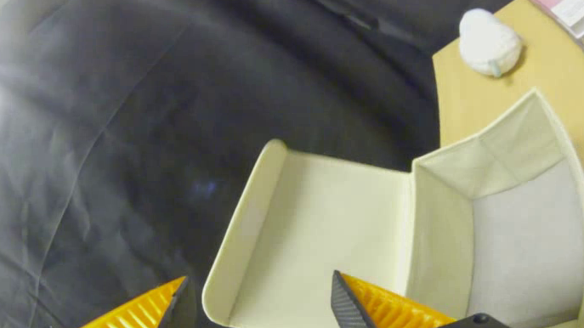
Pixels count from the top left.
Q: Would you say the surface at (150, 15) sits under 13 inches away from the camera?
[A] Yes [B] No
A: [B]
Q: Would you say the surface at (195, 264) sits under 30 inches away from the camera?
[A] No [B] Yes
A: [B]
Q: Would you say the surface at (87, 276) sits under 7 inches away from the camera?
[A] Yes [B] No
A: [B]
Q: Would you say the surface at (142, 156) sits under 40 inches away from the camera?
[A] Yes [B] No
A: [A]
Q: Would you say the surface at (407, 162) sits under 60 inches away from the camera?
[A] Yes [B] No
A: [A]
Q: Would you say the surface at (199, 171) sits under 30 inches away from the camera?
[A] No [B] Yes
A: [B]
